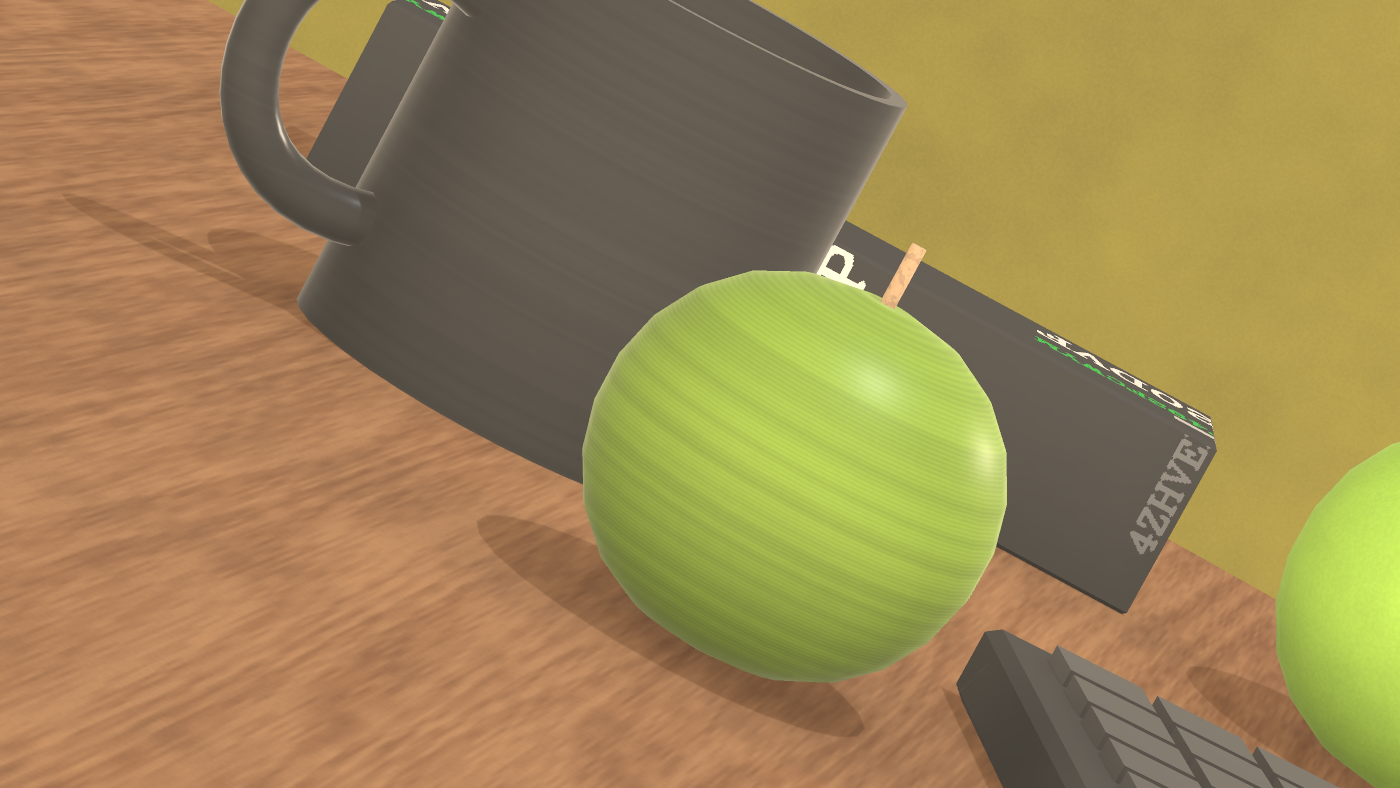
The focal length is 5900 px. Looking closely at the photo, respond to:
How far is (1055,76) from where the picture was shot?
154.2 cm

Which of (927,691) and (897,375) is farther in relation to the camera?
(927,691)

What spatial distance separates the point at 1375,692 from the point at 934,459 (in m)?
0.220

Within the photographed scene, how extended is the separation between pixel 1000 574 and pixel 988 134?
440 millimetres

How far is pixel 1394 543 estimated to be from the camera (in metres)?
1.078

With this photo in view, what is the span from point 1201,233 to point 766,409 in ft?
2.214

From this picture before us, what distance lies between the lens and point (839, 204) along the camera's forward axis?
3.275 feet

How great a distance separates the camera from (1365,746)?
108.6cm

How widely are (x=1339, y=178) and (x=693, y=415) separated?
0.675 m

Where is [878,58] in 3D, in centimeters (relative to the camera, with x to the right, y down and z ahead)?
(4.7, -8.8, 155.0)

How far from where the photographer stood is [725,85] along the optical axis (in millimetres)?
973

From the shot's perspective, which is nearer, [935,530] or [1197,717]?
[935,530]

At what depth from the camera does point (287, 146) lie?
0.986 m

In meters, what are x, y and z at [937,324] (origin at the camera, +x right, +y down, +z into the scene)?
(0.046, -0.013, 1.142)

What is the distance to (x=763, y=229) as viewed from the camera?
985mm

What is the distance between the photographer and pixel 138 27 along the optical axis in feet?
3.989

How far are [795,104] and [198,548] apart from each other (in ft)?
0.684

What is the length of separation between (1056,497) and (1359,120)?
0.408 meters

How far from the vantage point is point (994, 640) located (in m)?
0.970

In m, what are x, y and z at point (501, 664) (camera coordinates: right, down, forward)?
(-0.028, 0.038, 0.827)

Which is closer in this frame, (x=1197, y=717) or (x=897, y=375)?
(x=897, y=375)
